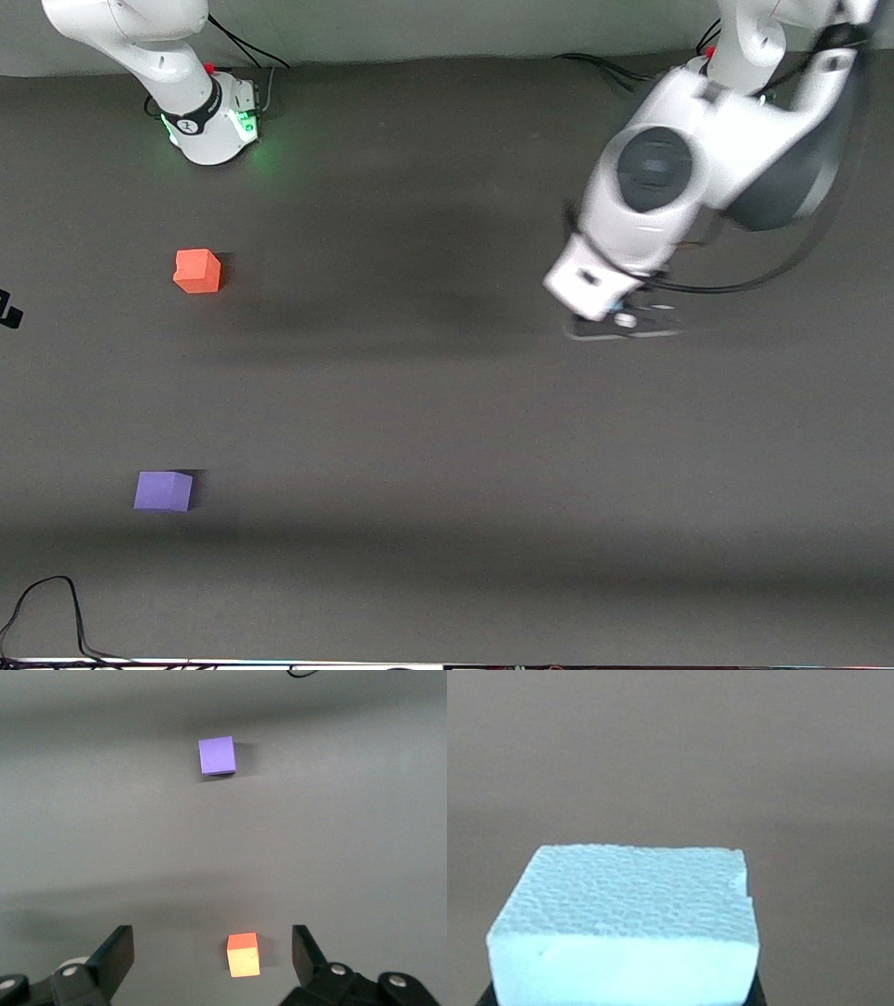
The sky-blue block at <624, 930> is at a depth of 5.0 in.
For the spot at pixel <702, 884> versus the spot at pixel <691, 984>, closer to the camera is the spot at pixel <691, 984>.
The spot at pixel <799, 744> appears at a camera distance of 16.1 in.
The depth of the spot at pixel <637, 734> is 16.4 in.
